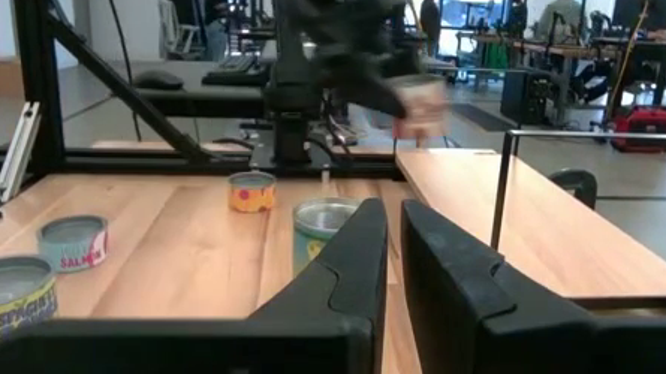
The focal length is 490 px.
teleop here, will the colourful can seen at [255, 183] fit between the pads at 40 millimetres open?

no

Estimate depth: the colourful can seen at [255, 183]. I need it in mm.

around 645 millimetres

